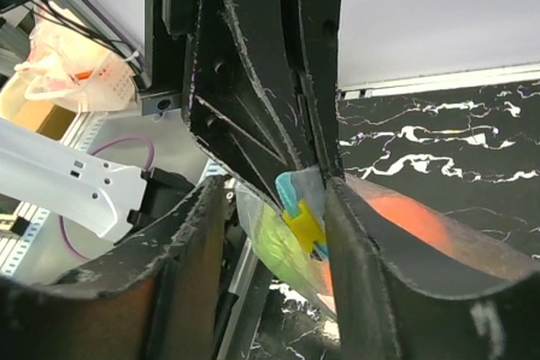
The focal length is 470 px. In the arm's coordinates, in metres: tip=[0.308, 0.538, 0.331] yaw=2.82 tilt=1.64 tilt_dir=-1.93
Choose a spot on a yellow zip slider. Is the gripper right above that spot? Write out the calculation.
Yellow zip slider: pixel (303, 225)
Spot straight below the gripper: (303, 219)
Gap right in the picture ≈ -0.003 m
Gap up in the picture ≈ 0.001 m
Picture right, in the arm's axes = (cos(yaw), sin(yaw)) = (cos(2.82), sin(2.82)) = (-0.949, 0.316)
Picture up, in the arm's axes = (-sin(yaw), cos(yaw)) = (-0.316, -0.949)
Move = gap right × picture right + gap up × picture up = -0.003 × (-0.949, 0.316) + 0.001 × (-0.316, -0.949) = (0.003, -0.002) m
Goal = tip + move = (0.308, 0.538) + (0.003, -0.002) = (0.311, 0.536) m
Distance to move = √(0.003² + (-0.002)²) = 0.004 m
Lined up (within 0.02 m)? 0.004 < 0.02, so yes
